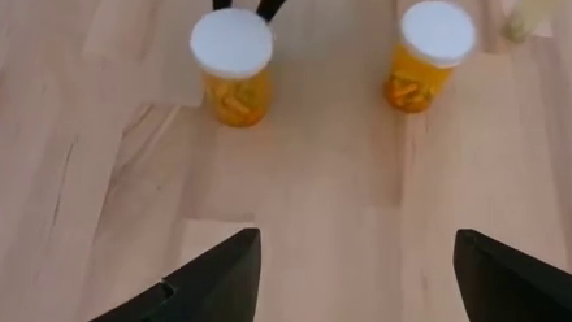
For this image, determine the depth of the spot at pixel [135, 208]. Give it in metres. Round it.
0.27 m

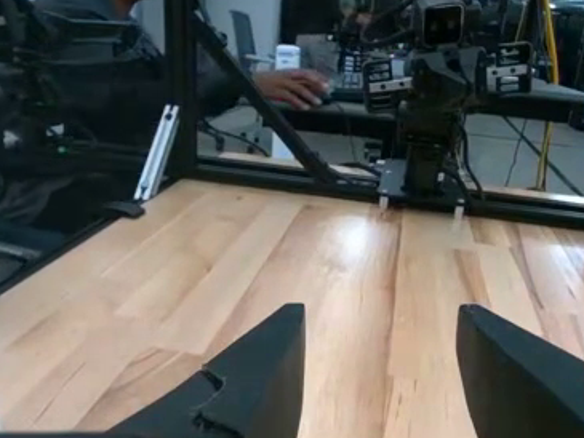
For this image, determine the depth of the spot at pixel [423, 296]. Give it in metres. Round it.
0.50 m

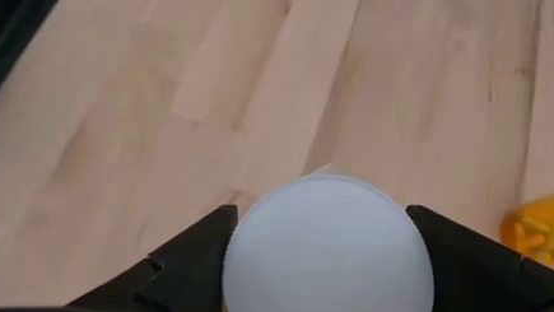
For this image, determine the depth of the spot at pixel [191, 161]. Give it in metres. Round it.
0.25 m

